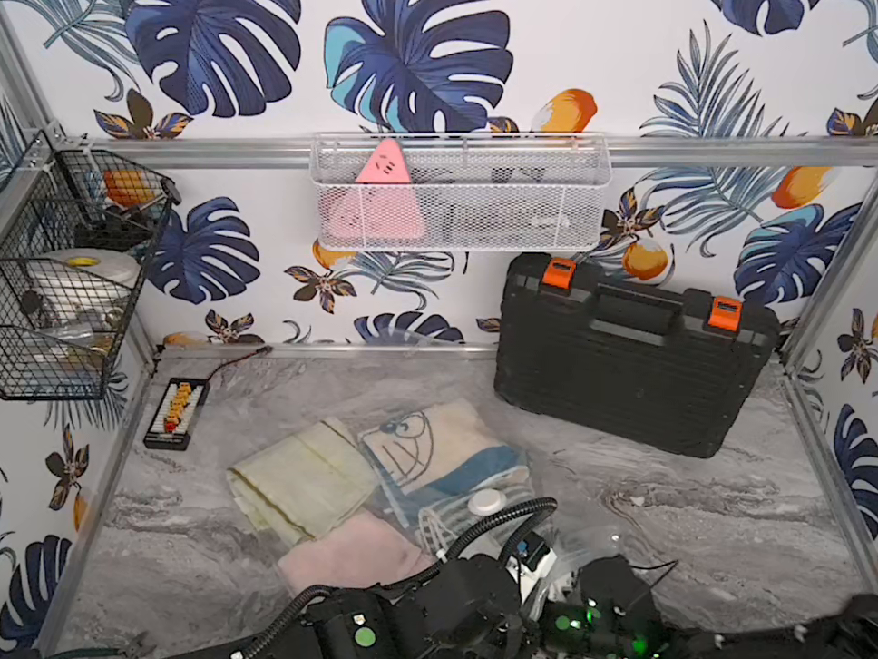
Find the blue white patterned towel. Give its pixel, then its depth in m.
(446, 470), 1.035 m
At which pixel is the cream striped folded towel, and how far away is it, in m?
(315, 477), 1.029 m
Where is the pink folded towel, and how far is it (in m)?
(344, 557), 0.921 m
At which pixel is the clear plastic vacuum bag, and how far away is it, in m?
(388, 493), 1.019 m
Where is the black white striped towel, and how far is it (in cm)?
(439, 526), 95.3 cm
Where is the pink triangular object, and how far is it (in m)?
(383, 207), 0.889 m
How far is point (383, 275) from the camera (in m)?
1.16
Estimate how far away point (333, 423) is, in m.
1.09
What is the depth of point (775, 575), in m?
0.96
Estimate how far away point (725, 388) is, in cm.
93.3
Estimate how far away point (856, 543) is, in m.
1.02
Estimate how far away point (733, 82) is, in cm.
89.2
